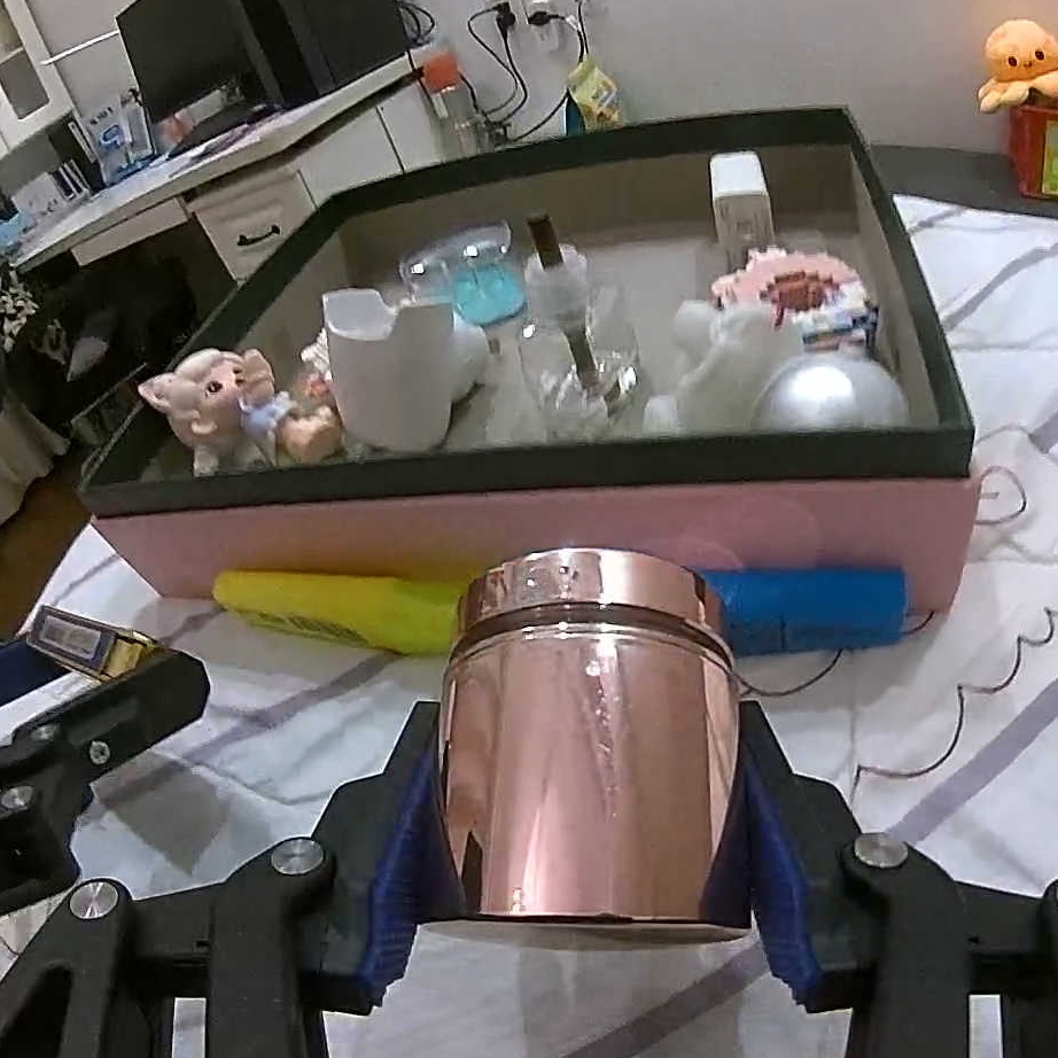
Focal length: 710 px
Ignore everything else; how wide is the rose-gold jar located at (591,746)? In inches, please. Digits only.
1.7
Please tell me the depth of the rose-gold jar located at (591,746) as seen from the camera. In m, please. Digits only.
0.087
